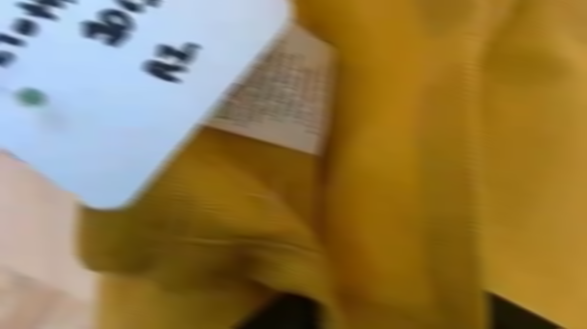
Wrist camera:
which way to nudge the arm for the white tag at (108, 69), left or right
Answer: left
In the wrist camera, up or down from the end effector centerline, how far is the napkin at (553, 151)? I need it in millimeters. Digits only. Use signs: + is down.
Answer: -31
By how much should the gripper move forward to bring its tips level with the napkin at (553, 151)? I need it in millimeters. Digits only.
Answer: 34
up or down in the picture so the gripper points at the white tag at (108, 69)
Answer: up
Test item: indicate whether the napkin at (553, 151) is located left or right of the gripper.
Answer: right
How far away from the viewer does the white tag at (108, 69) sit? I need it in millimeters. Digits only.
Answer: 68
